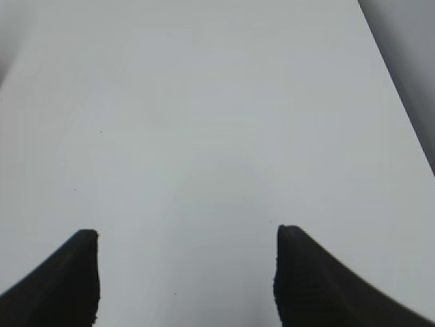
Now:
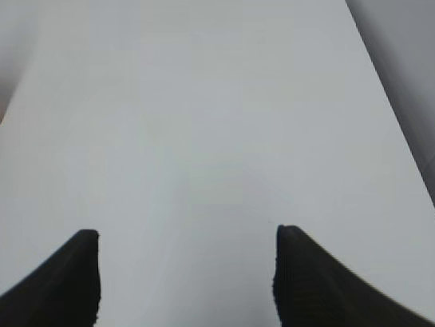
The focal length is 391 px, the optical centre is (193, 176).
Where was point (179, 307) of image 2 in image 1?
[177, 303]
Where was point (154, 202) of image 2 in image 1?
[152, 193]
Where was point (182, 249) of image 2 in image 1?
[181, 243]
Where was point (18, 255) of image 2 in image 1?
[7, 247]
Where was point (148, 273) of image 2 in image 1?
[144, 267]
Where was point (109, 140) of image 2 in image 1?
[105, 127]
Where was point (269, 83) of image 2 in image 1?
[273, 71]
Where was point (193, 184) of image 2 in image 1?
[193, 174]
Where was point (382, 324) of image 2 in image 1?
on the gripper
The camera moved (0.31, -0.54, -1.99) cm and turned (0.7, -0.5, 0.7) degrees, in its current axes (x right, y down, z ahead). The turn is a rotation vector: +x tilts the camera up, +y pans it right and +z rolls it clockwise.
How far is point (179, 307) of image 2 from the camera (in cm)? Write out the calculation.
Same point in image 1: (177, 303)
Lens distortion: small
Corrected for the turn = (177, 303) rotated by (-0.7, 0.5, -0.7) degrees = (182, 308)
Parallax in x = 182 - 179 = 3 px, too small to triangulate
Depth ≈ 34.2 cm
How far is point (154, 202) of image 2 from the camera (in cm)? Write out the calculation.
Same point in image 1: (152, 193)
Lens distortion: small
Corrected for the turn = (152, 193) rotated by (-0.7, 0.5, -0.7) degrees = (156, 198)
Parallax in y = 198 - 202 = -4 px, too small to triangulate
Depth ≈ 40.5 cm
